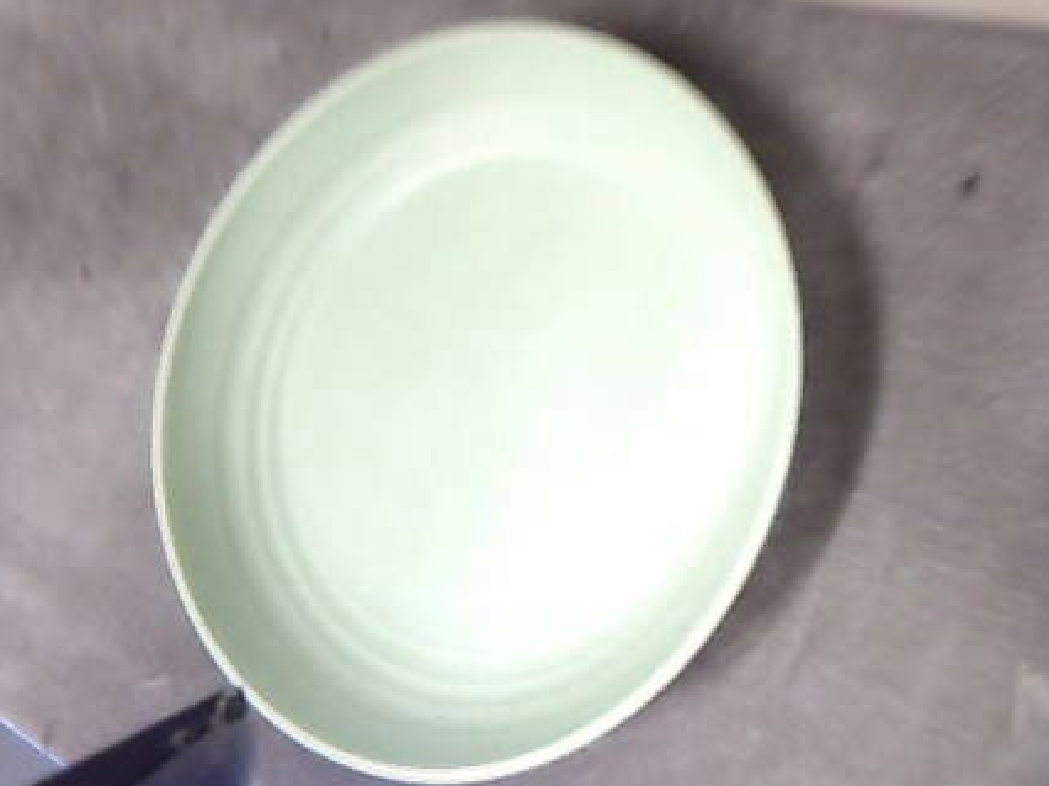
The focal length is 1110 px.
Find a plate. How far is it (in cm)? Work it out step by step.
Position in the image: (478, 397)
Opposite edges: (476, 25), (476, 779)
Size in the image = 779 - 25 = 754 px
Actual size ≈ 19.9 cm
Depth = focal length × actual size / size in the image = 1110 × 19.9 / 754 = 29.3 cm
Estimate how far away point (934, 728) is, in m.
0.25
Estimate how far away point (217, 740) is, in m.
0.12
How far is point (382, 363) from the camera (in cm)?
32.5
